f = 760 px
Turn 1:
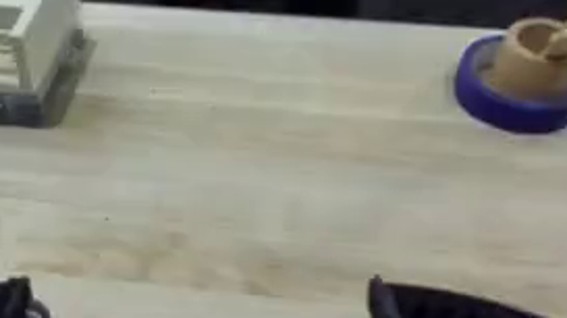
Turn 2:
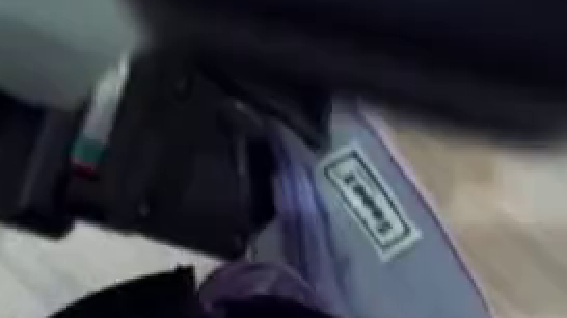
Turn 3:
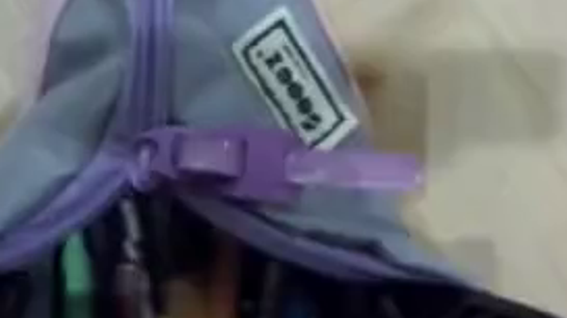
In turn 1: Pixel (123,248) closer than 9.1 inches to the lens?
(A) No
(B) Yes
(A) No
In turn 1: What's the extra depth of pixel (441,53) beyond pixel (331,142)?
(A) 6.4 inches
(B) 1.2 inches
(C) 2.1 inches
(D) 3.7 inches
(D) 3.7 inches
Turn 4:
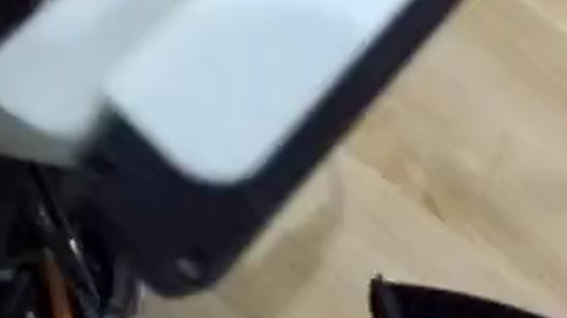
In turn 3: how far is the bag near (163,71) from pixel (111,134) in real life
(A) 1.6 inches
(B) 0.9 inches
(B) 0.9 inches
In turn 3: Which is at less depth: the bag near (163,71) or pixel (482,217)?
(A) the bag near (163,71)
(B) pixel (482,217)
(A) the bag near (163,71)
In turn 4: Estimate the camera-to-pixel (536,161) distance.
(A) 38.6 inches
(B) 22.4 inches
(B) 22.4 inches
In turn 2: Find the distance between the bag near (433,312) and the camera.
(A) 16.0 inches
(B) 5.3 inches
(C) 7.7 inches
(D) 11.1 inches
(D) 11.1 inches
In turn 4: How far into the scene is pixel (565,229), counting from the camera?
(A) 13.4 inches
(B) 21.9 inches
(B) 21.9 inches
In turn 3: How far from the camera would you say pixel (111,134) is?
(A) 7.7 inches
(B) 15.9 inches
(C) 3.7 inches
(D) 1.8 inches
(A) 7.7 inches
